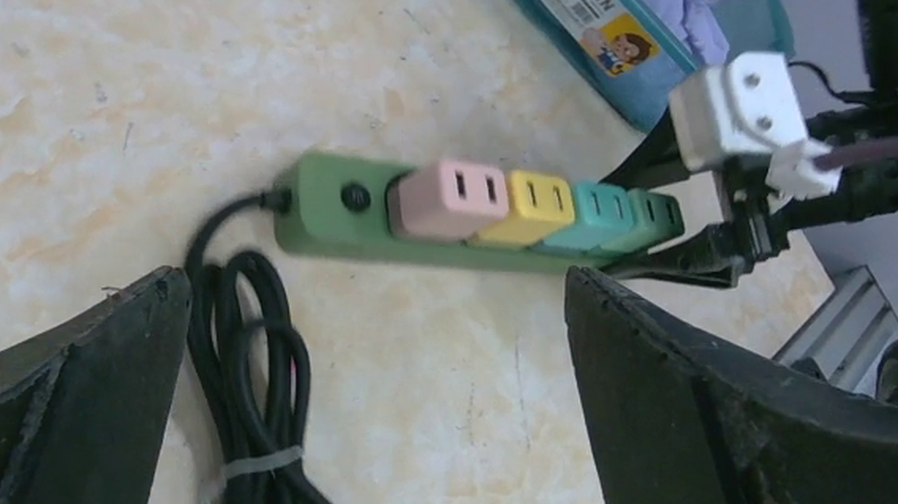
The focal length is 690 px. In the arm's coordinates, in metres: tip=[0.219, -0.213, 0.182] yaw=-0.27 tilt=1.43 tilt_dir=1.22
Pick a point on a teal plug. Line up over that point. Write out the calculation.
Teal plug: at (603, 212)
Going straight down, the gripper lands at: (161, 426)
Offset right in the picture ≈ 0.191 m
Offset up in the picture ≈ 0.116 m
Picture right, in the arm's axes = (cos(yaw), sin(yaw)) = (cos(-0.27), sin(-0.27)) = (0.964, -0.267)
Picture up, in the arm's axes = (-sin(yaw), cos(yaw)) = (0.267, 0.964)
Move = offset right × picture right + offset up × picture up = 0.191 × (0.964, -0.267) + 0.116 × (0.267, 0.964) = (0.215, 0.061) m
Target = tip + move = (0.219, -0.213) + (0.215, 0.061) = (0.434, -0.152) m
Length of the move = √(0.215² + 0.061²) = 0.223 m
Lined up before the move (within 0.02 m)? 0.223 ≥ 0.02, so no
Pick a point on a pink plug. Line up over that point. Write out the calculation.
Pink plug: at (449, 199)
Going straight down, the gripper lands at: (161, 426)
Offset right in the picture ≈ 0.091 m
Offset up in the picture ≈ 0.094 m
Picture right, in the arm's axes = (cos(yaw), sin(yaw)) = (cos(-0.27), sin(-0.27)) = (0.964, -0.267)
Picture up, in the arm's axes = (-sin(yaw), cos(yaw)) = (0.267, 0.964)
Move = offset right × picture right + offset up × picture up = 0.091 × (0.964, -0.267) + 0.094 × (0.267, 0.964) = (0.113, 0.066) m
Target = tip + move = (0.219, -0.213) + (0.113, 0.066) = (0.332, -0.147) m
Length of the move = √(0.113² + 0.066²) = 0.131 m
Lined up before the move (within 0.02 m)? 0.131 ≥ 0.02, so no
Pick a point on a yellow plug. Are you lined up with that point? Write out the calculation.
Yellow plug: at (538, 218)
Going straight down, the gripper lands at: (161, 426)
Offset right in the picture ≈ 0.143 m
Offset up in the picture ≈ 0.099 m
Picture right, in the arm's axes = (cos(yaw), sin(yaw)) = (cos(-0.27), sin(-0.27)) = (0.964, -0.267)
Picture up, in the arm's axes = (-sin(yaw), cos(yaw)) = (0.267, 0.964)
Move = offset right × picture right + offset up × picture up = 0.143 × (0.964, -0.267) + 0.099 × (0.267, 0.964) = (0.164, 0.057) m
Target = tip + move = (0.219, -0.213) + (0.164, 0.057) = (0.383, -0.156) m
Length of the move = √(0.164² + 0.057²) = 0.174 m
Lined up (within 0.02 m)? 0.174 ≥ 0.02, so no
